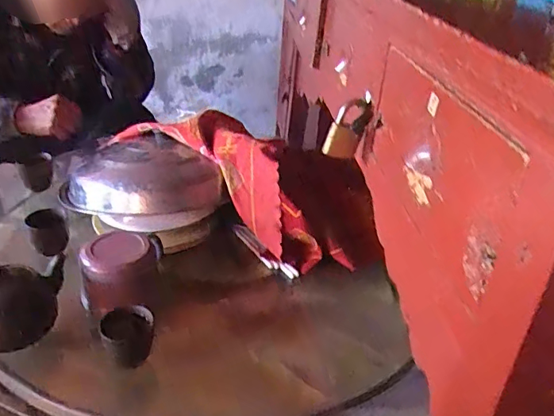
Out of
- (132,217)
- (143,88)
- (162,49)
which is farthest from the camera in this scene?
(162,49)

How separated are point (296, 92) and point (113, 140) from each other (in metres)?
0.44

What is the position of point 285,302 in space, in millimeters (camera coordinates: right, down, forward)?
(14, 155, 833)

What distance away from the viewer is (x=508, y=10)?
0.69 m

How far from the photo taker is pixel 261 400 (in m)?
0.69

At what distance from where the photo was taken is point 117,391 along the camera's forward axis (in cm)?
67.4

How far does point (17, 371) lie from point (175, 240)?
0.30 meters

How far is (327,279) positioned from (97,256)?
14.10 inches

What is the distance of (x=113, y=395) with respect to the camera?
2.211 feet

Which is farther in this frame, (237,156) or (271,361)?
(237,156)

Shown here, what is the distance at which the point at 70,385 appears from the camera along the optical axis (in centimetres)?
66.2

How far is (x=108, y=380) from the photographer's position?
670 mm

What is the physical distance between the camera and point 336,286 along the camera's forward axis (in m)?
0.83

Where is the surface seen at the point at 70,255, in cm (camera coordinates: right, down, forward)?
(-29.0, 6.6, 72.5)

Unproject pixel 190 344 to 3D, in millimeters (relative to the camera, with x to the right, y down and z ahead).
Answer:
(-114, 180, 676)

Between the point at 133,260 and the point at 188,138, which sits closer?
the point at 133,260

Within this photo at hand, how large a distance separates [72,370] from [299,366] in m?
0.29

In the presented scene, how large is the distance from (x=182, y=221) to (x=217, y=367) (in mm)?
253

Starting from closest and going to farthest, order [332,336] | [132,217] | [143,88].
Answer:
[332,336] < [132,217] < [143,88]

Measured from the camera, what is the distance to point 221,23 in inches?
95.17

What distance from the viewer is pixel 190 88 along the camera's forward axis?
7.520ft

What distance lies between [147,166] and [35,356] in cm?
34.1

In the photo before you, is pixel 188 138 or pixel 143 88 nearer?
pixel 188 138
